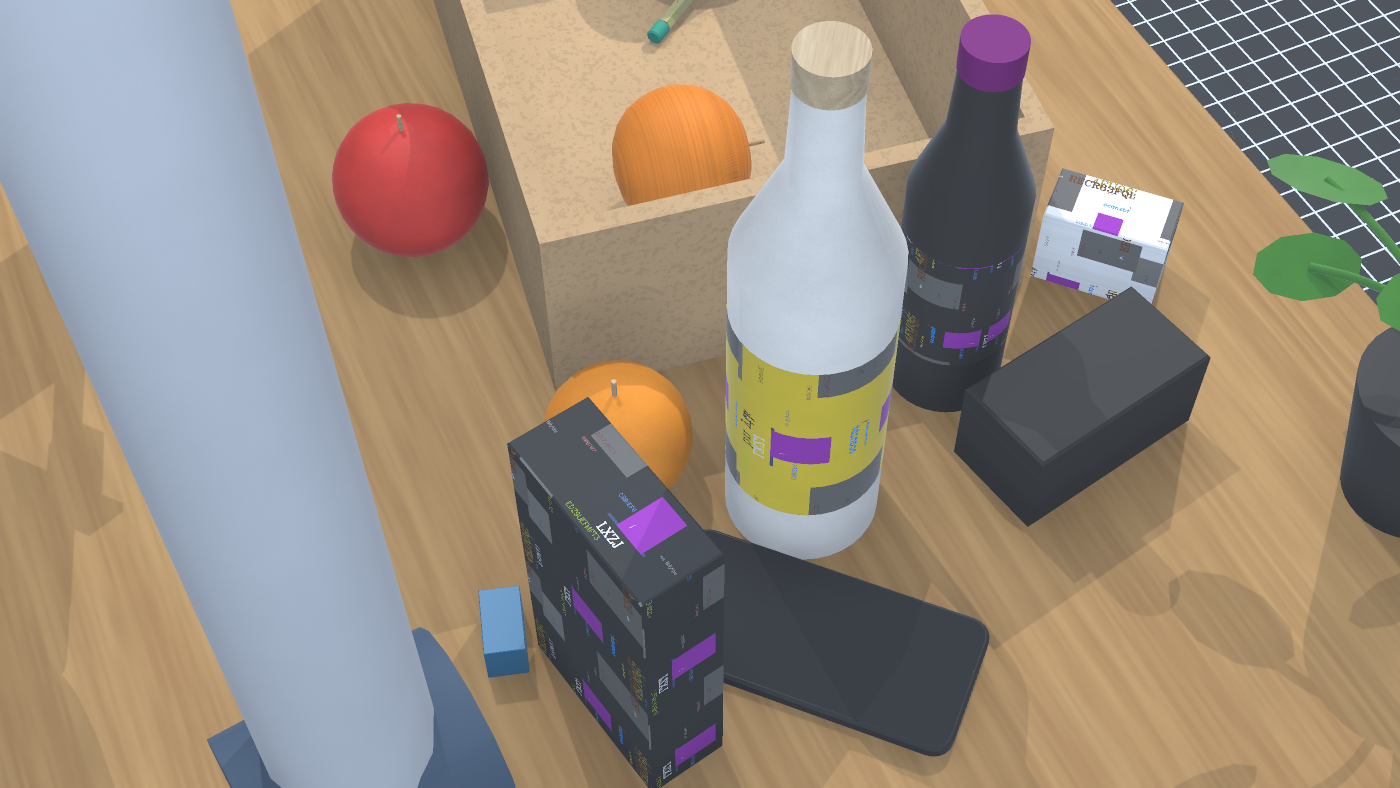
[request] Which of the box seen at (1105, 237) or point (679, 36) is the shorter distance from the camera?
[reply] The box seen at (1105, 237)
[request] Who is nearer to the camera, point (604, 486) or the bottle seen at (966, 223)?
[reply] Point (604, 486)
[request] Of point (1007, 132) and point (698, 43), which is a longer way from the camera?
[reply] Point (698, 43)
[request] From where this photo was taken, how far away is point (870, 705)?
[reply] Around 859 millimetres
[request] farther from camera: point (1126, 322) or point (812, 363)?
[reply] Point (1126, 322)
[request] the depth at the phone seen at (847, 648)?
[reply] Around 877 millimetres
